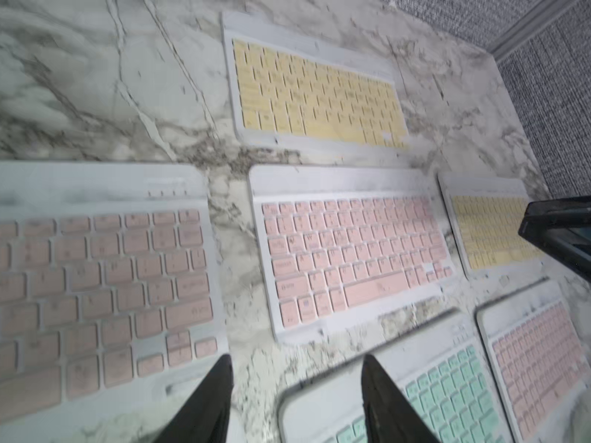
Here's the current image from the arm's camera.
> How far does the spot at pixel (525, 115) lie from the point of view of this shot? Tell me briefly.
Looking through the camera, the spot at pixel (525, 115) is about 0.595 m away.
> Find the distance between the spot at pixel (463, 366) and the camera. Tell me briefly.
Along the camera's viewing axis, the spot at pixel (463, 366) is 0.269 m out.
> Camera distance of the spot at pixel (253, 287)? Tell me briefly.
The camera sees the spot at pixel (253, 287) at a depth of 0.197 m.
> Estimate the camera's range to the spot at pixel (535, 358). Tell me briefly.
In this image, the depth of the spot at pixel (535, 358) is roughly 0.332 m.
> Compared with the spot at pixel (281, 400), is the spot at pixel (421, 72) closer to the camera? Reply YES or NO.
NO
